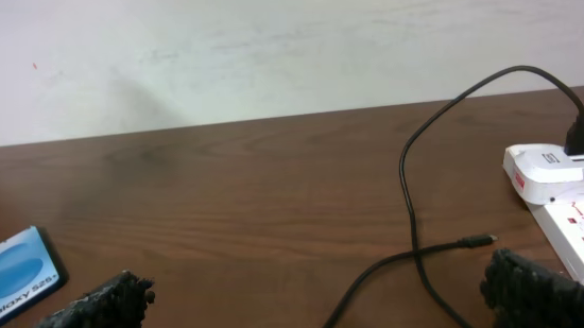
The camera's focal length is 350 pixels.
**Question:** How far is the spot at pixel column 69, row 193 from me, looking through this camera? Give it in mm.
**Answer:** about 531 millimetres

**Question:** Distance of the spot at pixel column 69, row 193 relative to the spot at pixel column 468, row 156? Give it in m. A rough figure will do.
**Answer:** about 0.57 metres

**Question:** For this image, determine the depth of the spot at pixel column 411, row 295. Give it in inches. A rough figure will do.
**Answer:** about 11 inches

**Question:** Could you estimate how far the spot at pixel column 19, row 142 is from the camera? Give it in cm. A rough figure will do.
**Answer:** about 82 centimetres

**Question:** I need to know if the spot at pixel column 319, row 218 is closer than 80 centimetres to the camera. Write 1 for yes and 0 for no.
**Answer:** 1

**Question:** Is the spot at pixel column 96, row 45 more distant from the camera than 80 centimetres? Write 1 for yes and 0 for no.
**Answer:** 0

